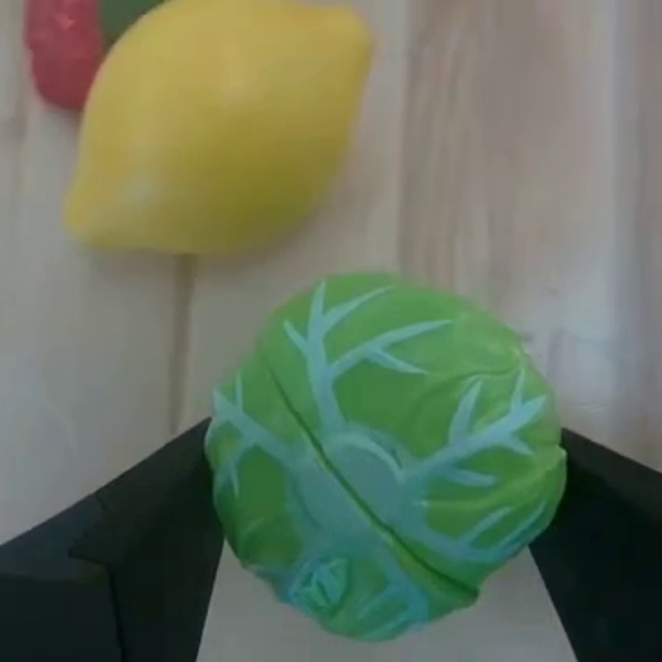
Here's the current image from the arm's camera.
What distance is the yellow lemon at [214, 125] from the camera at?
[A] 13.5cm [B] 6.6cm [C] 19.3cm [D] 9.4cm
D

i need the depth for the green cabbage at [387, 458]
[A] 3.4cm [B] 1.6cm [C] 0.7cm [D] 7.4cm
D

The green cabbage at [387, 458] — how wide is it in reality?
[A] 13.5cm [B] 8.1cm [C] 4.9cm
C

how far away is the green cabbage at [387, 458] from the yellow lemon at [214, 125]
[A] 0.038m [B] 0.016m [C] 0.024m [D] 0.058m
D

